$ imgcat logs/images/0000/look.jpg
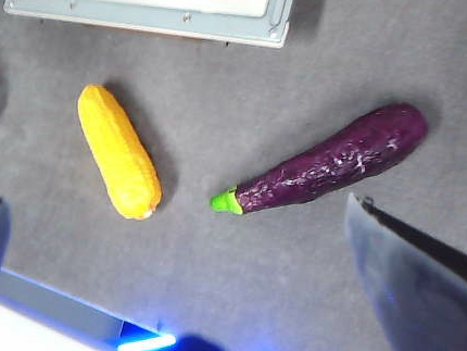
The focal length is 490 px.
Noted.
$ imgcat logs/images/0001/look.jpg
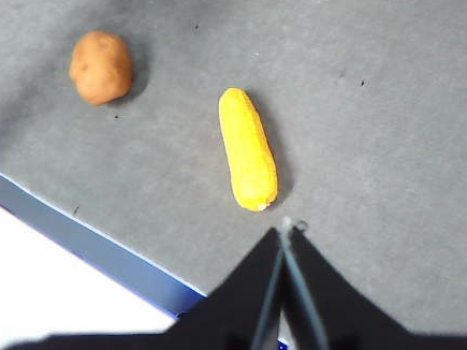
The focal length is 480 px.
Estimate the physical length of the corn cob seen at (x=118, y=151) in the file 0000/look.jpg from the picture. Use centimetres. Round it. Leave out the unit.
13
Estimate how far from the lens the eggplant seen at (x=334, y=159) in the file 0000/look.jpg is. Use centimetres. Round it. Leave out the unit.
36
